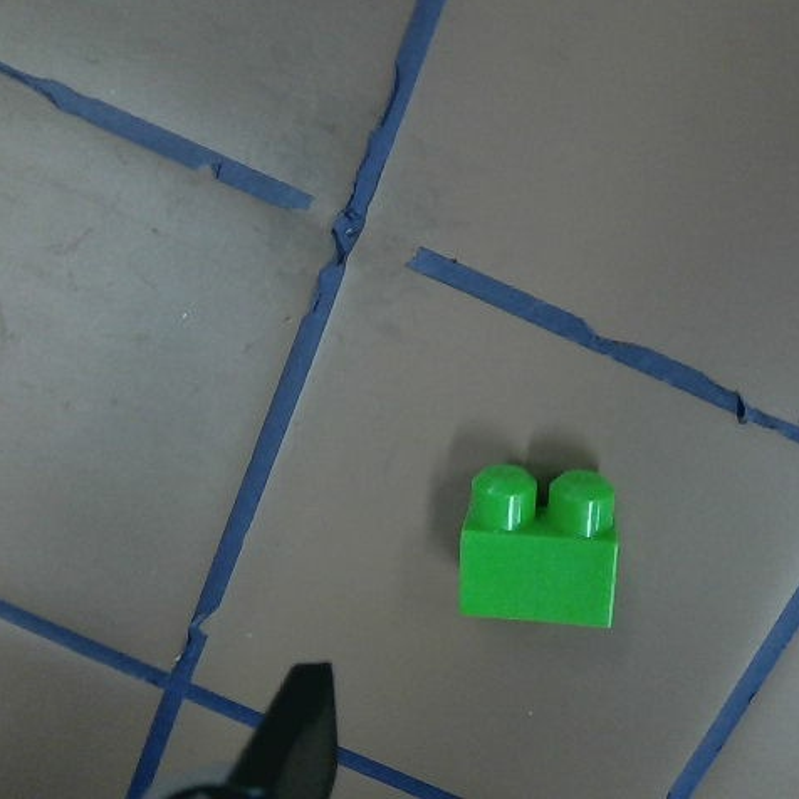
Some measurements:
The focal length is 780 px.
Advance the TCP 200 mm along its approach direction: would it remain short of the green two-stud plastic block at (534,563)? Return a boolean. False
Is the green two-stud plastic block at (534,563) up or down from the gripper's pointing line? Down
